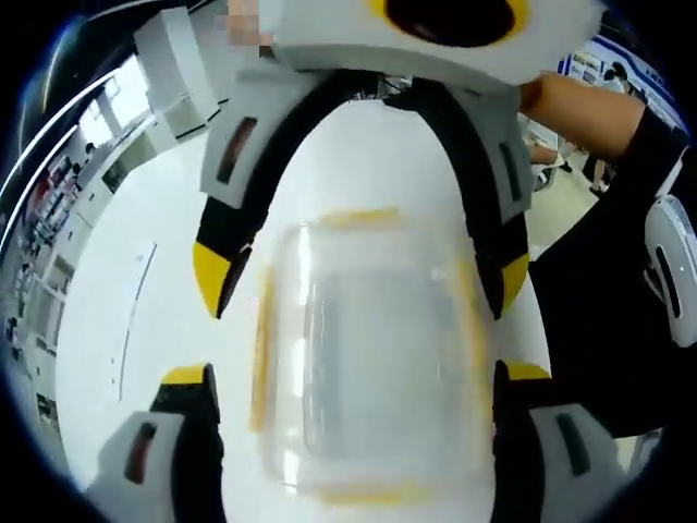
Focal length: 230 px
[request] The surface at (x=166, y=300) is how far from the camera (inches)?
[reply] 9.6 inches
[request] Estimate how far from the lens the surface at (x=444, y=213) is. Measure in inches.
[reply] 11.1 inches
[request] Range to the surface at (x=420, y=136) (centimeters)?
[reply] 38.7 centimeters
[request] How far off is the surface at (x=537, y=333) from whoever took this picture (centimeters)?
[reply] 18.5 centimeters
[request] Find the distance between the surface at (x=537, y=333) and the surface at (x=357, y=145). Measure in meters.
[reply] 0.400 meters
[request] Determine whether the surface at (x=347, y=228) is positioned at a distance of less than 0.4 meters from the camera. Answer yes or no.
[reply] Yes
